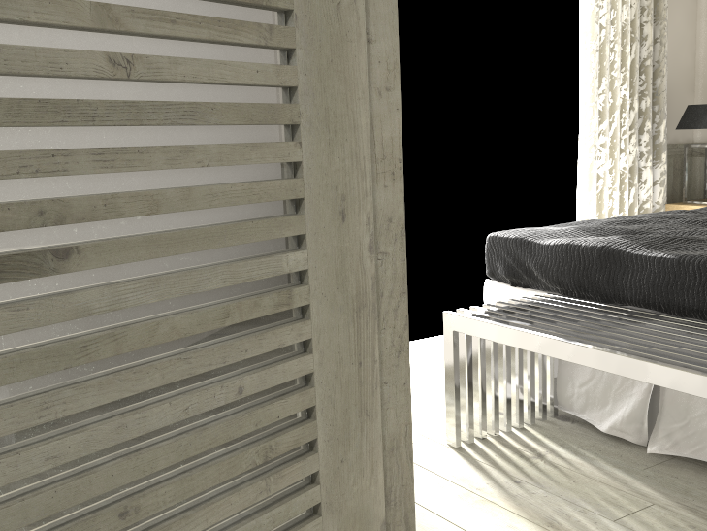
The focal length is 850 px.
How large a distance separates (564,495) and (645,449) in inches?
22.3

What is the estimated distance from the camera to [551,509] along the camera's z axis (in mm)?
2801

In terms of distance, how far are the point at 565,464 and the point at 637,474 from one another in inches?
10.7

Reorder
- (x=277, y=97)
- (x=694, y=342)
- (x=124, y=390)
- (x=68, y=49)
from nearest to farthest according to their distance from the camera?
1. (x=68, y=49)
2. (x=124, y=390)
3. (x=277, y=97)
4. (x=694, y=342)

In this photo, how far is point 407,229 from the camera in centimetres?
514

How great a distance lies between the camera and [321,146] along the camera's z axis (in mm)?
1592

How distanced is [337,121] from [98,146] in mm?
511

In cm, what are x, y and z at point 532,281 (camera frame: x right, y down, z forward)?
(82, 7, 383)

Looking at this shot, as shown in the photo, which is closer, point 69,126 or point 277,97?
point 69,126

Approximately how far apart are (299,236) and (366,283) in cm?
21

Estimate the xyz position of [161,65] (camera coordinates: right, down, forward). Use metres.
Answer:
(-0.28, -0.30, 1.30)

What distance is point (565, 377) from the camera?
3.64 m

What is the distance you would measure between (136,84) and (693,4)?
5.88 meters

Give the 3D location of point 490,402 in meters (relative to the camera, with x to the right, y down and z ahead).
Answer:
(0.58, 0.58, 3.52)

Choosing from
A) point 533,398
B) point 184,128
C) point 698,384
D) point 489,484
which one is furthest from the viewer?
point 533,398

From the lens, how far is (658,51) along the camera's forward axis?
5805 mm

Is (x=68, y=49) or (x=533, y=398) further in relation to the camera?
(x=533, y=398)

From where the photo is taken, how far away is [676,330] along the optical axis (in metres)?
2.91

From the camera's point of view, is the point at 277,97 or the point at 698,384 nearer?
the point at 277,97

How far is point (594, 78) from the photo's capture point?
551 cm

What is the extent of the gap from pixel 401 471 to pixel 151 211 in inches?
34.3

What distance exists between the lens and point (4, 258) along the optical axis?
113 cm

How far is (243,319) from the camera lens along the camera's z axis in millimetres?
1462
